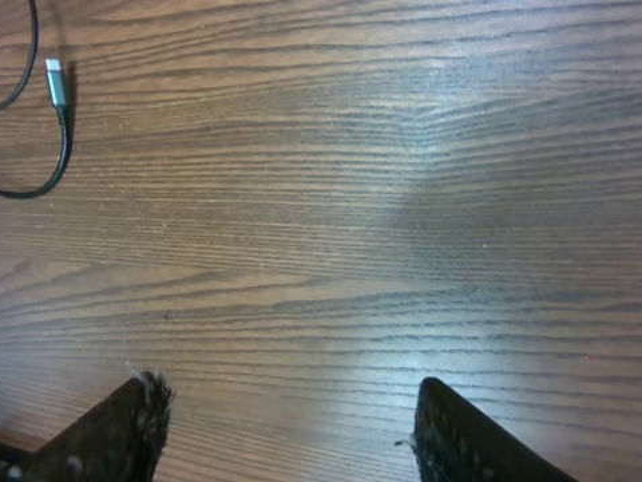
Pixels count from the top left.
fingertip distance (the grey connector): 11 inches
